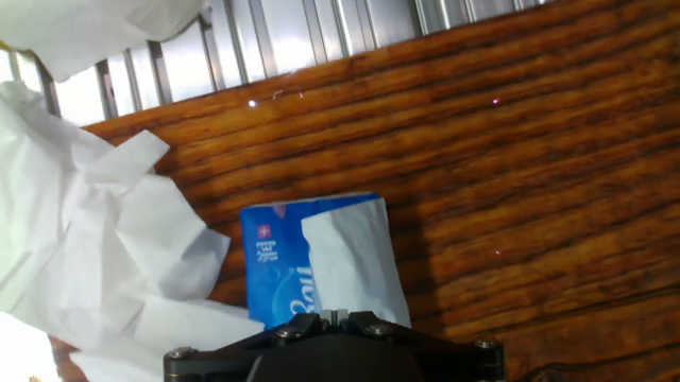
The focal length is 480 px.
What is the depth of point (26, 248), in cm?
33.3
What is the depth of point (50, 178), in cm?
32.6
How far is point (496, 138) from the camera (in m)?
0.373
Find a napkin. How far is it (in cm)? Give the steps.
Location: (351, 268)
Endpoints: (315, 279), (394, 262)
Size in the image = sqrt((394 - 315)^2 + (279 - 262)^2) = 81 px
Real size: about 5.4 cm
Depth = focal length * real size / size in the image = 480 * 5.4 / 81 = 32.0 cm
